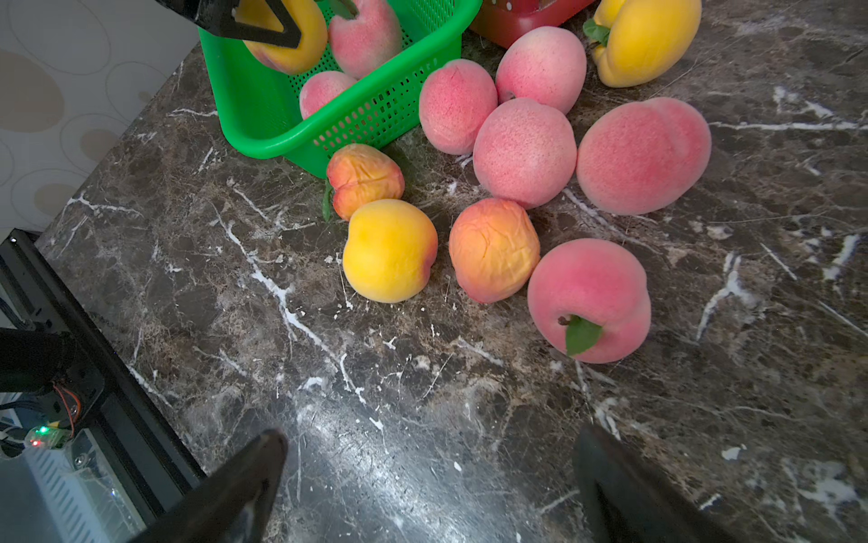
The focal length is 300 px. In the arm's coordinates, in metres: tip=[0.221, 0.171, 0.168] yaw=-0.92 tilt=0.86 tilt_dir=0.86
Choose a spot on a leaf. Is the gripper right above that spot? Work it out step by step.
Leaf: at (583, 336)
Going straight down, the gripper lands at: (482, 416)
Gap right in the image ~ 0.068 m
Gap up in the image ~ 0.044 m
Image right, in the arm's axes = (cos(yaw), sin(yaw)) = (cos(-0.92), sin(-0.92)) = (0.606, -0.796)
Image up, in the arm's axes = (-sin(yaw), cos(yaw)) = (0.796, 0.606)
Move = gap right * image right + gap up * image up = 0.068 * (0.606, -0.796) + 0.044 * (0.796, 0.606) = (0.076, -0.027) m
Target = tip + move = (0.221, 0.171) + (0.076, -0.027) = (0.297, 0.144) m
Distance to move = sqrt(0.076**2 + (-0.027)**2) = 0.081 m
Lined up (within 0.02 m)? 0.081 >= 0.02, so no
